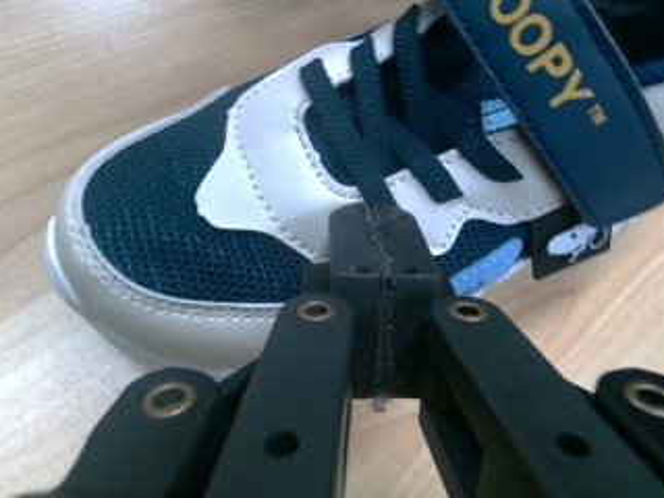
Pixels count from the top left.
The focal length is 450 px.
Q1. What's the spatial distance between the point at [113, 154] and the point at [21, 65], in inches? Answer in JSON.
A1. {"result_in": 2.9}

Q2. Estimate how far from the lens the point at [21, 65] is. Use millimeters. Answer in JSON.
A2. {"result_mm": 159}

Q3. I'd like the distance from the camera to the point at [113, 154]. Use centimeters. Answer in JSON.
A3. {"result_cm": 12.2}

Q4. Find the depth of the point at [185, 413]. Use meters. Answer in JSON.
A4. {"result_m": 0.057}

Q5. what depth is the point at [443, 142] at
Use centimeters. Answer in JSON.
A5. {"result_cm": 13.2}

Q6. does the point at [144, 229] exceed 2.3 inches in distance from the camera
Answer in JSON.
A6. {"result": true}

